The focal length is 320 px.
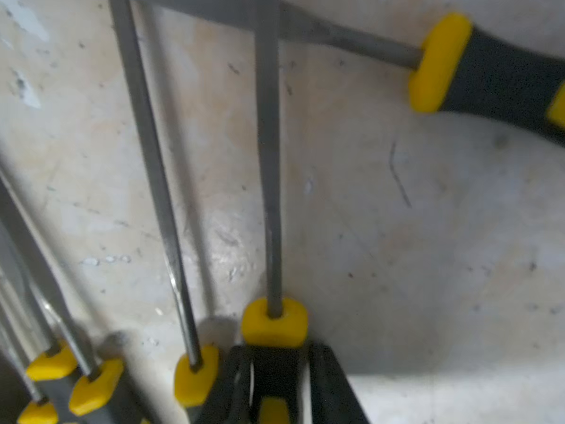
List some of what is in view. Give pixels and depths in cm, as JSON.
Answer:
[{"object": "flat file", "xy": [540, 93], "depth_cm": 5.7}, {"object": "held file", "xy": [268, 151], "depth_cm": 7.6}, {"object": "marbled tabletop", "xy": [490, 275], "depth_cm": 8.5}]

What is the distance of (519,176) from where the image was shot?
74mm

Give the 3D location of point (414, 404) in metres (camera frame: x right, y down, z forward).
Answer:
(0.040, 0.054, 0.104)

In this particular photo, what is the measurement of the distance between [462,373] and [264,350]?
0.057 meters

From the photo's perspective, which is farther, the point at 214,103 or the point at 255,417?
the point at 255,417

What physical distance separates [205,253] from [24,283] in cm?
6.2

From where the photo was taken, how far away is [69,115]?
0.254 feet

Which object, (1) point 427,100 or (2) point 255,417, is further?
(2) point 255,417

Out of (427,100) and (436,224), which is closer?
(427,100)

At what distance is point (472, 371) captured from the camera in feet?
0.319

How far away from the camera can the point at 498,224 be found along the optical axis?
3.12 inches

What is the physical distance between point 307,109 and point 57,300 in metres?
0.097

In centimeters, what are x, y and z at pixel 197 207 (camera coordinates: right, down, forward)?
(-2.3, -0.1, 8.5)

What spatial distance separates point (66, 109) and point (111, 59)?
18 millimetres

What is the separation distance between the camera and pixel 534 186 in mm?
75

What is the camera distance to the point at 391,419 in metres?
0.108

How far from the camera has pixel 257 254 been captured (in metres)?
0.089

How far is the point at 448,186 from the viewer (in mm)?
77
